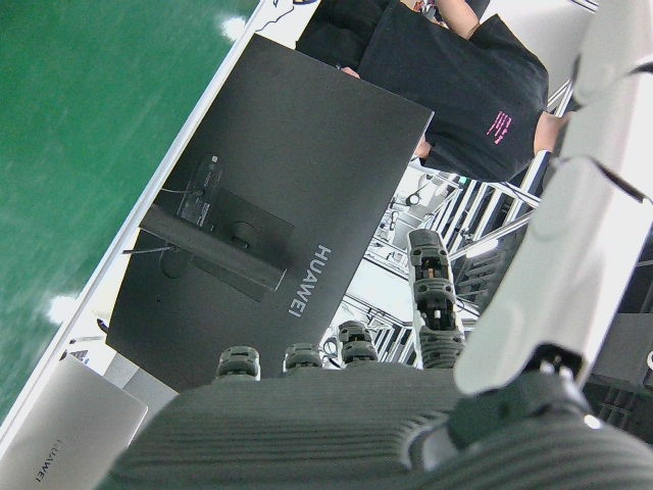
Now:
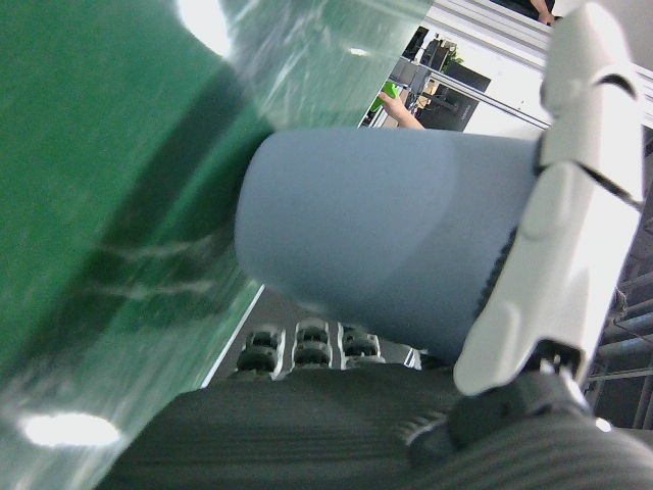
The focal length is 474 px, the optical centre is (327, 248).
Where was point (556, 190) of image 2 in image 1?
moved
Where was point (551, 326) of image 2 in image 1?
moved
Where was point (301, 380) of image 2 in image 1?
on the gripper
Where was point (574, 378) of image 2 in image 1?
on the gripper
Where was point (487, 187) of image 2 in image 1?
out of view
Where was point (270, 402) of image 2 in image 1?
on the gripper
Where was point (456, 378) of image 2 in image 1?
on the gripper
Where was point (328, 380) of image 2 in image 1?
on the gripper
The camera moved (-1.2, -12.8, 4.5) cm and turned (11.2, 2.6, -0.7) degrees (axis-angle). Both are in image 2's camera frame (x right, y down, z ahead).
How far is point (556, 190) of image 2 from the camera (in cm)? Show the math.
In image 1: it moved, so can't triangulate
Depth ≈ 7.7 cm
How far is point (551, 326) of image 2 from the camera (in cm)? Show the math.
In image 1: it moved, so can't triangulate
Depth ≈ 7.0 cm
